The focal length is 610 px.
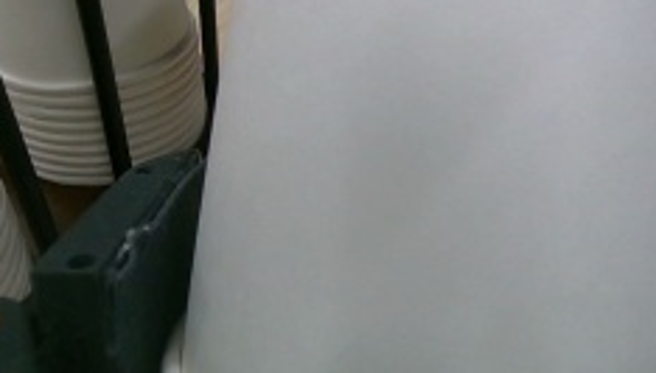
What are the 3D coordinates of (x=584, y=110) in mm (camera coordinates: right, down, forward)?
(21, -6, 49)

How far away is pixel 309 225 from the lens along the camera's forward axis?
0.055 m

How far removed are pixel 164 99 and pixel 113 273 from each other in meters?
0.163

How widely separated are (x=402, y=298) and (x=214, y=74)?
0.219m

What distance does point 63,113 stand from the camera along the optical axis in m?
0.202

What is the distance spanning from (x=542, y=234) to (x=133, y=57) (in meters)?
0.176

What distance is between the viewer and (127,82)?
201 mm

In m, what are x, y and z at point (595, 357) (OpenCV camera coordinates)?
(0.023, 0.015, 0.052)

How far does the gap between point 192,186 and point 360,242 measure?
37 mm

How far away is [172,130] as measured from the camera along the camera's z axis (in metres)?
0.229

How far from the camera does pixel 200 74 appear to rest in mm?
242

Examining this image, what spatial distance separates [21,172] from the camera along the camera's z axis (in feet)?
0.541

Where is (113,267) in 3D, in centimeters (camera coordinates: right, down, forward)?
(-2.2, 0.8, 6.4)

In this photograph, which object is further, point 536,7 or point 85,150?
point 85,150

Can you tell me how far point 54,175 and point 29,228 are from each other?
4.5cm

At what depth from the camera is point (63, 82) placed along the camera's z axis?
0.195m

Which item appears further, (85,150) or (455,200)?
(85,150)

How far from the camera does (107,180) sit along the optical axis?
0.220m

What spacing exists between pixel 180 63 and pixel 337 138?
0.594 ft

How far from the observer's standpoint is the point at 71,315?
63 millimetres
